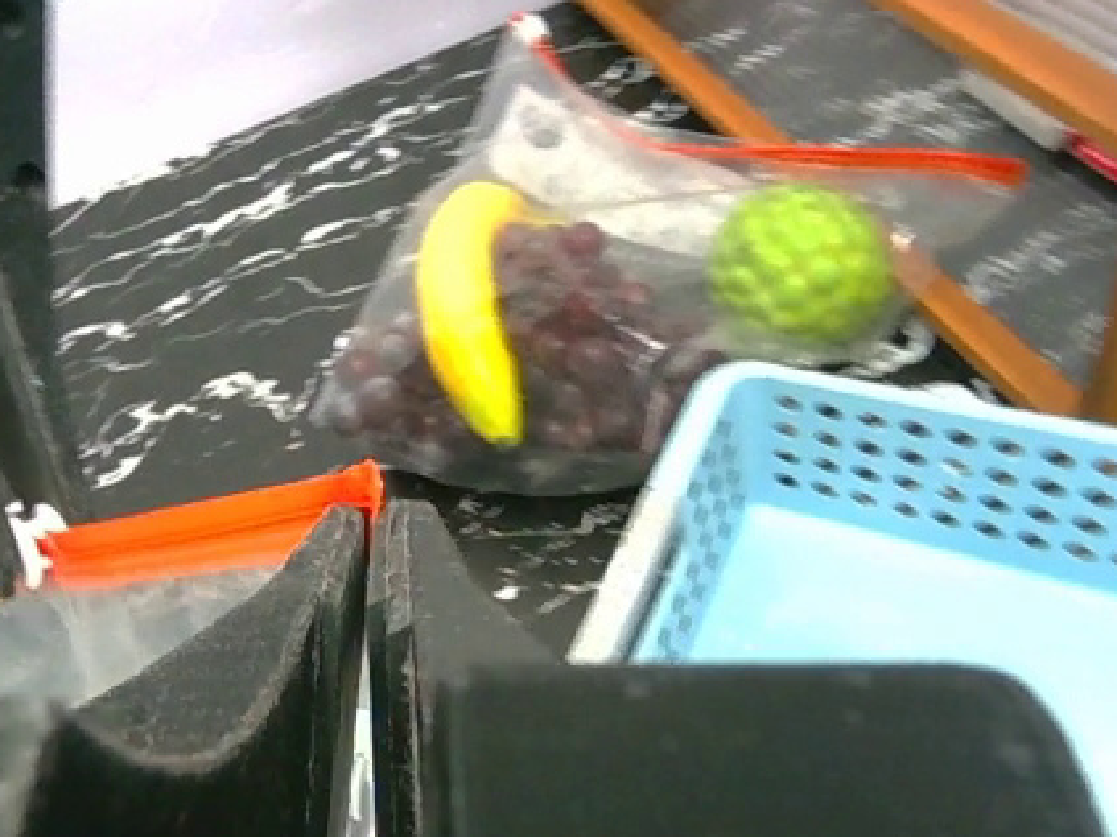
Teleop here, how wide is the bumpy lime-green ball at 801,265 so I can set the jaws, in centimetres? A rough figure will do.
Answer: About 8 centimetres.
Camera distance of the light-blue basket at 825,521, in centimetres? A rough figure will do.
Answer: About 42 centimetres.
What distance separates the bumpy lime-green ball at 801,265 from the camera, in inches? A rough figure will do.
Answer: About 17 inches.
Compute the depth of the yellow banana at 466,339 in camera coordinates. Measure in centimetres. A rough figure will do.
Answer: About 44 centimetres.
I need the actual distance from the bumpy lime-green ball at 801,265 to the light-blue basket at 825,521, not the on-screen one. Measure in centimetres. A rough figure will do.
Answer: About 11 centimetres.
